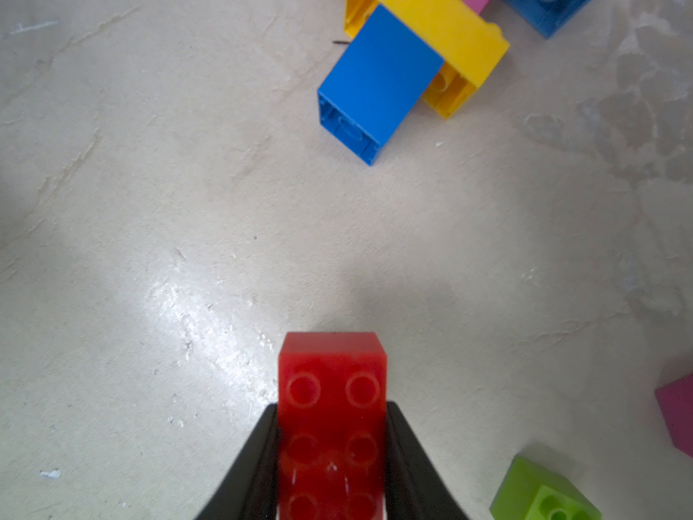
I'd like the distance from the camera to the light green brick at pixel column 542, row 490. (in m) 0.139 metres
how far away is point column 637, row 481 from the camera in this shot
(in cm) 16.1 centimetres
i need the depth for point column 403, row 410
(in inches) 5.9 inches
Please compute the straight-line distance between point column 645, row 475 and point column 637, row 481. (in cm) 0.5 centimetres
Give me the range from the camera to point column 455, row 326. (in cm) 15.0 centimetres
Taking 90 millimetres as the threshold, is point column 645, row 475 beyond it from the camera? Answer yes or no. yes
